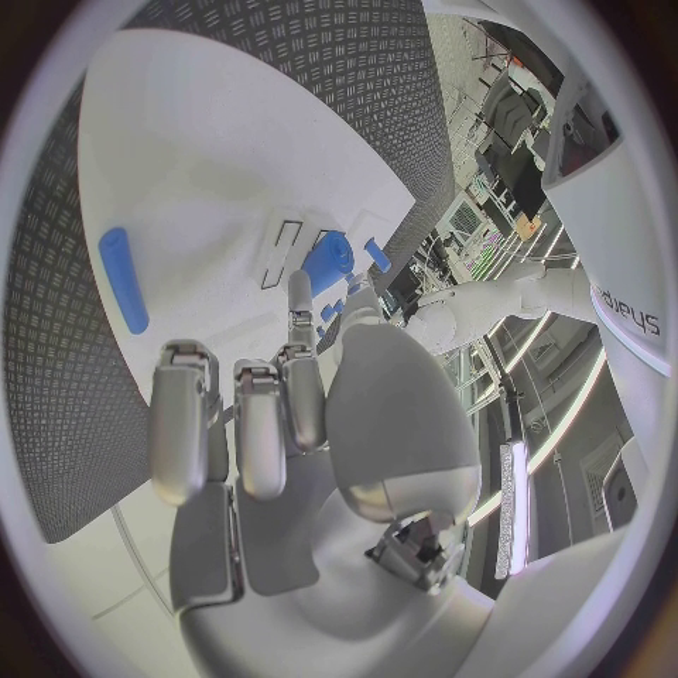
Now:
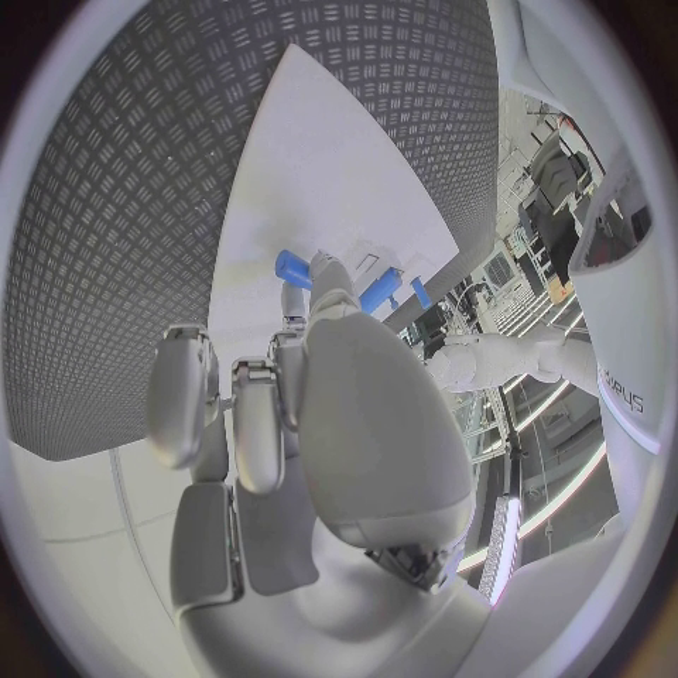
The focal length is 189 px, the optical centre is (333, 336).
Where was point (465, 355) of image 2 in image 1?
[442, 312]
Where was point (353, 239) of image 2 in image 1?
[263, 210]
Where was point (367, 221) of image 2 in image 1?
[275, 181]
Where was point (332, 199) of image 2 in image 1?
[213, 169]
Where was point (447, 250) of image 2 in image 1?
[402, 206]
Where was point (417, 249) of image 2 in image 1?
[360, 205]
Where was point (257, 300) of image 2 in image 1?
[170, 318]
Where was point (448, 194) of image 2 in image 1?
[382, 128]
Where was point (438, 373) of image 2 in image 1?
[415, 338]
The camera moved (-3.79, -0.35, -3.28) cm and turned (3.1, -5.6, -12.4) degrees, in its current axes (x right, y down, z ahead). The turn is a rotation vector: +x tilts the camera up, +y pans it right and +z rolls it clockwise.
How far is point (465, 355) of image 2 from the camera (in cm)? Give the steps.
Same point in image 1: (442, 312)
Lens distortion: too large to triangulate
Depth ~ 36.4 cm
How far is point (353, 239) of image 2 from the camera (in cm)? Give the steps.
Same point in image 1: (263, 210)
Lens distortion: too large to triangulate
Depth ~ 15.1 cm
